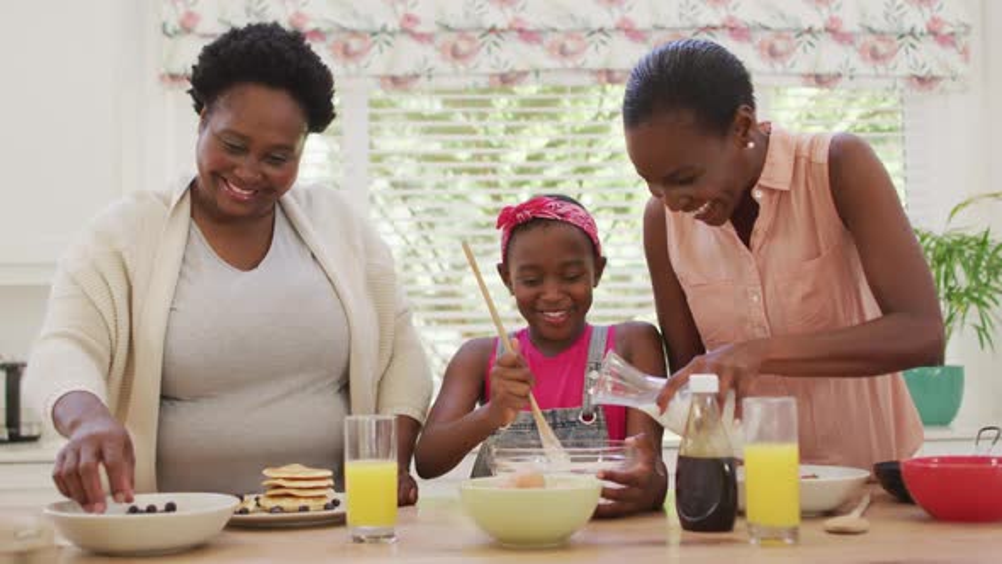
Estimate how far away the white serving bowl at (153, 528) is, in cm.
136.4
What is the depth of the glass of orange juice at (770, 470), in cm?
138.2
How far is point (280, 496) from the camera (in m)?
1.573
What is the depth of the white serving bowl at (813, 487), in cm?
154.0
